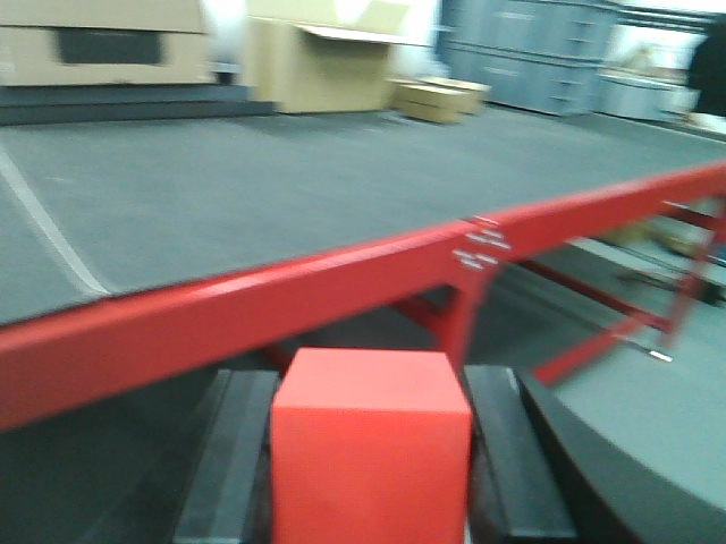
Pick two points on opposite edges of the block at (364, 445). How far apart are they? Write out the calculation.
Real size ~ 3.3 cm
Endpoints: (271, 445), (470, 445)
Size in the image = 470 - 271 = 199 px
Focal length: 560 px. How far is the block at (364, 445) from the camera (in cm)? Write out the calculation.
Distance from the camera = focal length * real size / size in the image = 560 * 3.3 / 199 = 9.3 cm
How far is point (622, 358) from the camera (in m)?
2.143
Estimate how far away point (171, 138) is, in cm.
126.4
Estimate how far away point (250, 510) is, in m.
0.077
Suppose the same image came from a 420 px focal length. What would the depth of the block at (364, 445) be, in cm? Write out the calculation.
Distance from the camera = focal length * real size / size in the image = 420 * 3.3 / 199 = 7.0 cm
